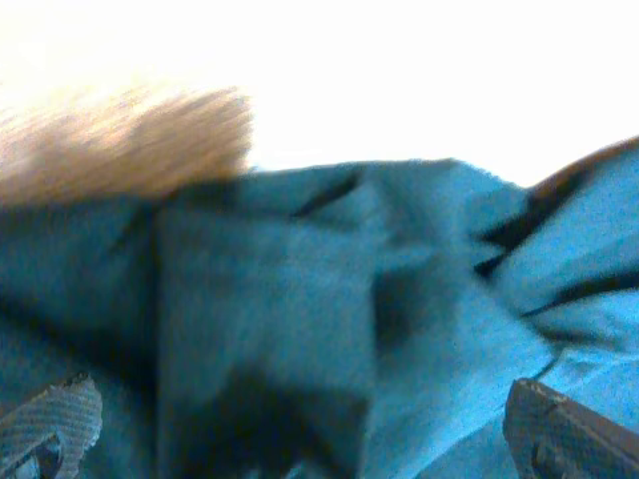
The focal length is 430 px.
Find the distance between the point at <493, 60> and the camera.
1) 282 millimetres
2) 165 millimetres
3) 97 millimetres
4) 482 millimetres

2)

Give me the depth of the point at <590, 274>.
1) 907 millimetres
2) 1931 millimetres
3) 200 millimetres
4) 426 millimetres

3)

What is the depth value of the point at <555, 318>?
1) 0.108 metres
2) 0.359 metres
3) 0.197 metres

3)

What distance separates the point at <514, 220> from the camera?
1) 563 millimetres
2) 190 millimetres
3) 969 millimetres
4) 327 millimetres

2)

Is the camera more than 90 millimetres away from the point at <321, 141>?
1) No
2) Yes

2)

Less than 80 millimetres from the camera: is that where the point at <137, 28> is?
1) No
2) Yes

1)

